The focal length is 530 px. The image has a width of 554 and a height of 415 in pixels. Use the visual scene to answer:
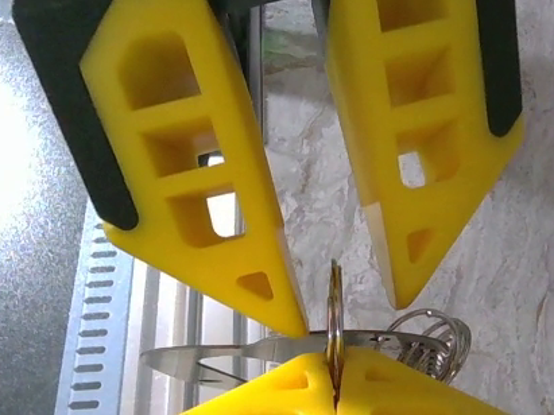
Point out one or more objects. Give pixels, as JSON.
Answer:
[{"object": "keyring", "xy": [334, 294]}, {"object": "flat pale metal key", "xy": [267, 349]}, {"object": "small wire coil", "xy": [429, 334]}]

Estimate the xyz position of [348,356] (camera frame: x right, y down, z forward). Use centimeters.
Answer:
(1.2, 2.5, 8.9)

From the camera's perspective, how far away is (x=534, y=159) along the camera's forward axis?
378mm

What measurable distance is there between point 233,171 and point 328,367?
0.115ft

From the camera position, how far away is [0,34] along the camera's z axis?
18.93 inches

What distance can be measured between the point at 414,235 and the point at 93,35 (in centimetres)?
6.0

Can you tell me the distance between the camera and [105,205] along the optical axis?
3.39 inches

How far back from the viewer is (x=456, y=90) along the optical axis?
81 millimetres

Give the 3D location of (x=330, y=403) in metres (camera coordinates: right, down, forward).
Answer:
(0.008, 0.027, 0.074)

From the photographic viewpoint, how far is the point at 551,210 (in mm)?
360

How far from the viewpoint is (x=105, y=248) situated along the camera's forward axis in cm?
38.5

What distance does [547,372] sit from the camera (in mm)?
316

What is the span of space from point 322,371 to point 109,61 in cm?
5.8

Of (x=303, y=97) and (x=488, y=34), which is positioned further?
(x=303, y=97)

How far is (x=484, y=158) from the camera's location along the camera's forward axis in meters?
0.085

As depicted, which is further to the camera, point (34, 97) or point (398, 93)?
point (34, 97)

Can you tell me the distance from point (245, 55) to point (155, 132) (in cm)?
37.7

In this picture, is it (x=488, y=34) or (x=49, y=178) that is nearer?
(x=488, y=34)
